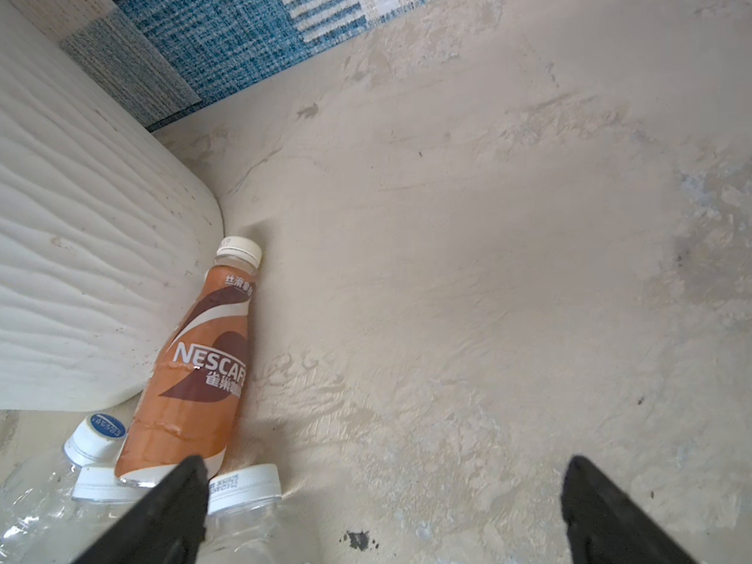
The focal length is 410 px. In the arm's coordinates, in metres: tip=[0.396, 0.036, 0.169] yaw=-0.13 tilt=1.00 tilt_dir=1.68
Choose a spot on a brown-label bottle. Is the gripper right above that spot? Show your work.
Brown-label bottle: pixel (186, 410)
Going straight down, the gripper lands at: (482, 487)
Error right in the image ≈ -0.159 m
Error up in the image ≈ 0.040 m
Image right, in the arm's axes = (cos(yaw), sin(yaw)) = (cos(-0.13), sin(-0.13)) = (0.992, -0.130)
Image up, in the arm's axes = (-sin(yaw), cos(yaw)) = (0.130, 0.992)
Move = error right × image right + error up × image up = -0.159 × (0.992, -0.130) + 0.040 × (0.130, 0.992) = (-0.153, 0.060) m
Target = tip + move = (0.396, 0.036) + (-0.153, 0.060) = (0.243, 0.096) m
Distance to move = √((-0.153)² + 0.060²) = 0.164 m
Lined up (within 0.02 m)? 0.164 ≥ 0.02, so no
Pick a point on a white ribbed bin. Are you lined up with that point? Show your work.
White ribbed bin: pixel (18, 234)
Going straight down, the gripper lands at: (482, 487)
Error right in the image ≈ -0.200 m
Error up in the image ≈ 0.111 m
Image right, in the arm's axes = (cos(yaw), sin(yaw)) = (cos(-0.13), sin(-0.13)) = (0.992, -0.130)
Image up, in the arm's axes = (-sin(yaw), cos(yaw)) = (0.130, 0.992)
Move = error right × image right + error up × image up = -0.200 × (0.992, -0.130) + 0.111 × (0.130, 0.992) = (-0.184, 0.136) m
Target = tip + move = (0.396, 0.036) + (-0.184, 0.136) = (0.212, 0.172) m
Distance to move = √((-0.184)² + 0.136²) = 0.229 m
Lined up (within 0.02 m)? 0.229 ≥ 0.02, so no
